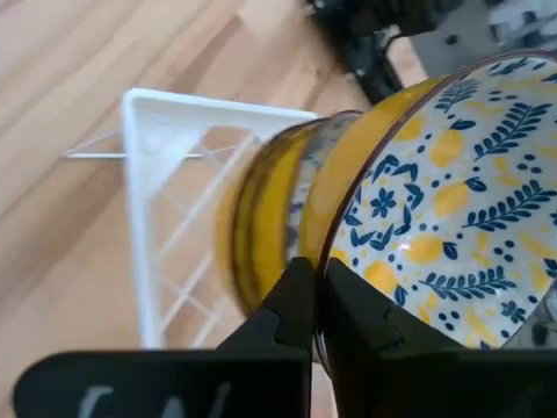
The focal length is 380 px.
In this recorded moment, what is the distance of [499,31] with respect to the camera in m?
2.709

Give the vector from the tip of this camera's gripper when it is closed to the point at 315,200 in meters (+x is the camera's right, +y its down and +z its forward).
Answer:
(-0.001, -0.023, 0.005)

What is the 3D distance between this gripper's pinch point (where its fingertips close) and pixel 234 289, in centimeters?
6.4

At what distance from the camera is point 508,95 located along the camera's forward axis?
131mm

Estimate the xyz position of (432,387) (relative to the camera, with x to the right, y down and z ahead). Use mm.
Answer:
(18, 21, 42)

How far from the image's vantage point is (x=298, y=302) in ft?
0.248

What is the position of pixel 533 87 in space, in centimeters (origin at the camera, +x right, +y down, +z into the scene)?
(8.7, -4.1, 12.6)

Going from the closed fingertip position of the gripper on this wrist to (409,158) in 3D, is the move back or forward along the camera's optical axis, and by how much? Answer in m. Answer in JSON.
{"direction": "forward", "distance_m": 0.040}

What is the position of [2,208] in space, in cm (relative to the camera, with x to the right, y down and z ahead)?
(-19.7, 0.0, 26.9)

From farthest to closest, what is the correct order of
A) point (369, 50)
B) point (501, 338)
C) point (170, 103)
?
point (369, 50)
point (170, 103)
point (501, 338)

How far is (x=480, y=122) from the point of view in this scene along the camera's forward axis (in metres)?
0.143

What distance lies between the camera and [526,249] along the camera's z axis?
15.6 cm

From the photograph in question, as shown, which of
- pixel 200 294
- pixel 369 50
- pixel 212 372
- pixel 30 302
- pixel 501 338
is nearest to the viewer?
pixel 212 372

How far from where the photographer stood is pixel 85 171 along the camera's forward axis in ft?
1.007

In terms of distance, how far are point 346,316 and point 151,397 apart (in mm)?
47

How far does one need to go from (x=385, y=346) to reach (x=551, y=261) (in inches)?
5.20

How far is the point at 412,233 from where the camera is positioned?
0.547 feet

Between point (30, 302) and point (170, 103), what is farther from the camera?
point (30, 302)

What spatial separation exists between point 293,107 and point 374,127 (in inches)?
14.90

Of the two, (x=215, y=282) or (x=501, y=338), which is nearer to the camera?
(x=501, y=338)

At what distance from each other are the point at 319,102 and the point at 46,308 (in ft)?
1.263

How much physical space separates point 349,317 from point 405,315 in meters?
0.010

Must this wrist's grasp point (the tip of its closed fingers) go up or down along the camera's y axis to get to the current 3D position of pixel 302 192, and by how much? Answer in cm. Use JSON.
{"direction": "up", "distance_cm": 2.6}

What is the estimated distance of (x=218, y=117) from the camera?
221 mm

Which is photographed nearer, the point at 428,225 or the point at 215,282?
the point at 428,225

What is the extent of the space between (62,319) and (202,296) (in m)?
0.126

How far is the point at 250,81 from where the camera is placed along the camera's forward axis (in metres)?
0.424
